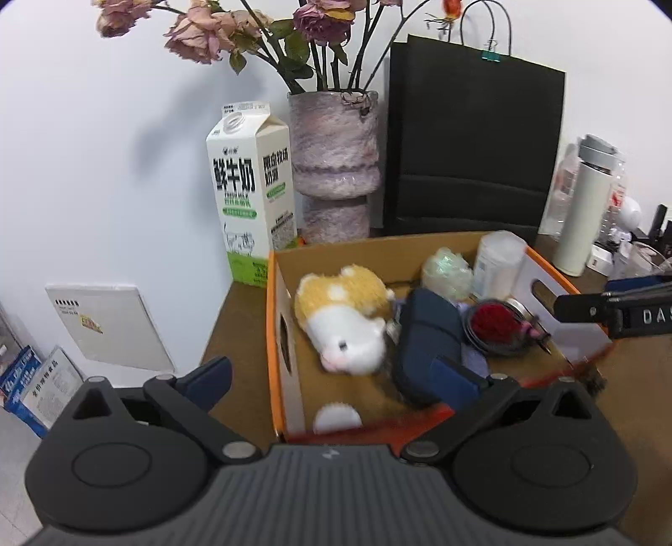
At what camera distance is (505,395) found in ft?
0.260

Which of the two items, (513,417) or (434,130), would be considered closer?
(513,417)

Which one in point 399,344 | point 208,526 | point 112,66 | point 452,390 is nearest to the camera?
point 208,526

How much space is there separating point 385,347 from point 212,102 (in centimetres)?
47.2

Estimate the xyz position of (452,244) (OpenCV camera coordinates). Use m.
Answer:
(0.155, -0.047, 0.382)

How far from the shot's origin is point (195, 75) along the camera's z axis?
41.2 centimetres

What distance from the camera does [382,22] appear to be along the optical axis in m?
0.360

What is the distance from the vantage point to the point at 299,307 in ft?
1.024

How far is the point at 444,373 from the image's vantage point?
0.122 meters

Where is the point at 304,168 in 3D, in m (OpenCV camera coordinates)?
(-0.037, -0.150, 0.399)

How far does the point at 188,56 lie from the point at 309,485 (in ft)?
1.101

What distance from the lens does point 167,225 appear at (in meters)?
0.579

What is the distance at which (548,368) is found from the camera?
279 millimetres

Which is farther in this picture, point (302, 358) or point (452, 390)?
point (302, 358)

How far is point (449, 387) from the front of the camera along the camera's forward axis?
0.116m

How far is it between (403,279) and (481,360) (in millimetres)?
148

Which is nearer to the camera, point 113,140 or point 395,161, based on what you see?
point 395,161

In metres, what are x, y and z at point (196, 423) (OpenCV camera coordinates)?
(-0.034, 0.035, 0.067)

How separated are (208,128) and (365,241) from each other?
1.159ft

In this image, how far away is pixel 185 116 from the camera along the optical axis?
45.5 cm

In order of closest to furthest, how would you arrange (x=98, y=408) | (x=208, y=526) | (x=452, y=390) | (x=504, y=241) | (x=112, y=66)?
(x=208, y=526) → (x=98, y=408) → (x=452, y=390) → (x=504, y=241) → (x=112, y=66)

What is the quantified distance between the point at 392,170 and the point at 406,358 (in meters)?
0.297

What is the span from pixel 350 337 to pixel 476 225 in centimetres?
30.0
